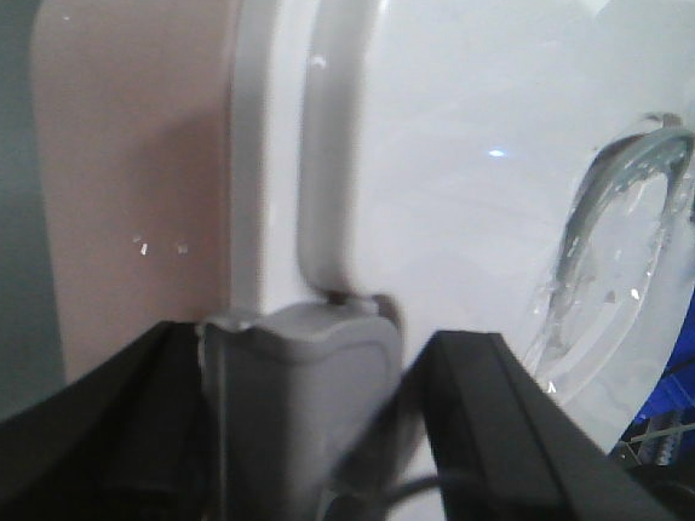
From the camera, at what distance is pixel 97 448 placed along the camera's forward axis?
0.074 m

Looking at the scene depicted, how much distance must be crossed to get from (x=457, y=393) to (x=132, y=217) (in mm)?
61

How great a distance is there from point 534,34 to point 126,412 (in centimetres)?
10.2

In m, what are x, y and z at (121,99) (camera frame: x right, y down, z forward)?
(-0.036, -0.026, 0.094)

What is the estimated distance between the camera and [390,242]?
0.104 m

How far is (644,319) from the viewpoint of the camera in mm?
321

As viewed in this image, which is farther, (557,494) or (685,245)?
(685,245)

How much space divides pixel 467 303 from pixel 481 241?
1.5cm

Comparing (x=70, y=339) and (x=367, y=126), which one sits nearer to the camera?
(x=367, y=126)

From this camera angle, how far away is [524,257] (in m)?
0.163

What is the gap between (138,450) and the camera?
0.256 ft

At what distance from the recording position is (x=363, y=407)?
0.332 feet

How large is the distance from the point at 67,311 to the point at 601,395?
0.284 metres

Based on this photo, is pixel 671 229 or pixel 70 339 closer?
pixel 70 339

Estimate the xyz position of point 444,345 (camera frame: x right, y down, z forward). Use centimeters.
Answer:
(1.7, 1.5, 10.3)

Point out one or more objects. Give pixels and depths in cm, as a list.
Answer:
- grey latch (303, 387): 8.9 cm
- glossy lid (466, 158): 11.8 cm
- white bin (127, 194): 10.0 cm

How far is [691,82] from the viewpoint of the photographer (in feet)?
0.707

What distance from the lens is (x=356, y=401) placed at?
0.324 feet
